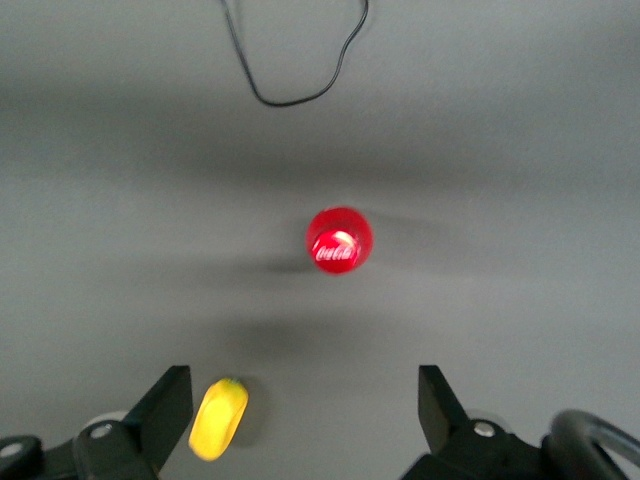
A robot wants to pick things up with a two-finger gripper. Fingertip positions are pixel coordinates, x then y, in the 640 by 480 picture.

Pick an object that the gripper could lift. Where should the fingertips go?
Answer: [[199, 399], [250, 420]]

